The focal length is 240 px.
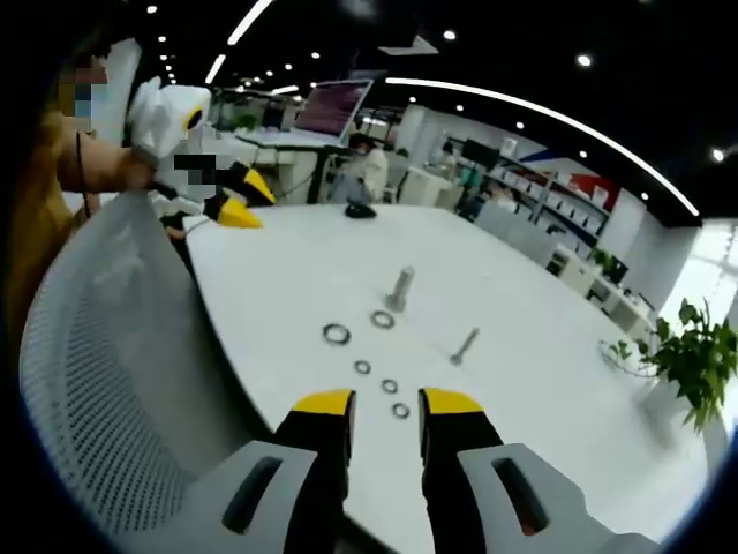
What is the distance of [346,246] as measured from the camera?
496 mm

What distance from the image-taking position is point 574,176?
3.603 m

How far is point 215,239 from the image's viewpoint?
370 millimetres

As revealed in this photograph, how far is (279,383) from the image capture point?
0.676 feet

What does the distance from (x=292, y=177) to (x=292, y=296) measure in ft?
6.543

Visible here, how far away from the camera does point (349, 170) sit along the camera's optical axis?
2.211 meters

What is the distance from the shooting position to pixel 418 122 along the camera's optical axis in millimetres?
4713

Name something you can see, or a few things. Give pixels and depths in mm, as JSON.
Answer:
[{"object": "small washers", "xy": [390, 386], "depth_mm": 246}]

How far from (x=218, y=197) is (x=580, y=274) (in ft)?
10.277

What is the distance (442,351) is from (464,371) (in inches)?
1.62

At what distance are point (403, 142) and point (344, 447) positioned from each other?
5.963m

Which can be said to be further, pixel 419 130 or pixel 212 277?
pixel 419 130

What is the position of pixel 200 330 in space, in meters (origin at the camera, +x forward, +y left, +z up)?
(0.223, 0.207, -0.056)

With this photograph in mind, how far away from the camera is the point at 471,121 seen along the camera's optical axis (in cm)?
444.8

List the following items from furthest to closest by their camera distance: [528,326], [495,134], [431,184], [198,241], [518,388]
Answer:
[495,134]
[431,184]
[528,326]
[198,241]
[518,388]

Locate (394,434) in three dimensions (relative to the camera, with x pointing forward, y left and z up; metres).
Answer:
(0.197, -0.015, -0.143)

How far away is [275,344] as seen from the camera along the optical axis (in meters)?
0.243

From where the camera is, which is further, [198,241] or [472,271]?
[472,271]
